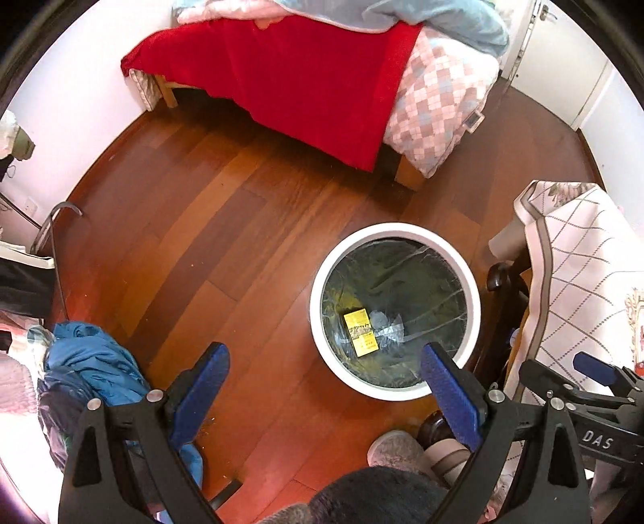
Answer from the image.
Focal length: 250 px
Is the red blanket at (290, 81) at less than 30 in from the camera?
Yes
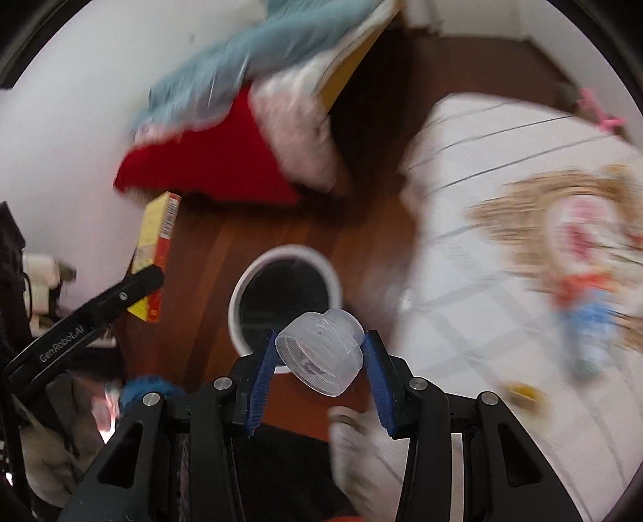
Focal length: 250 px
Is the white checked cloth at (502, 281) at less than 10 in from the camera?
Yes
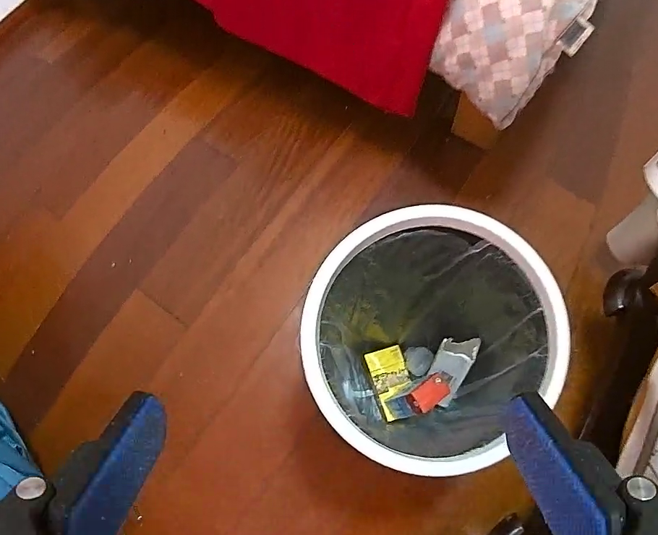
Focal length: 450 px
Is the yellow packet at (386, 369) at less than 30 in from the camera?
Yes
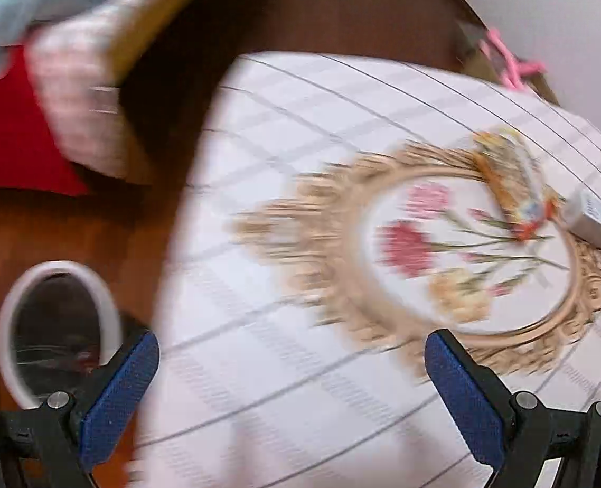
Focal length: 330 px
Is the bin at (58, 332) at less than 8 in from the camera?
No
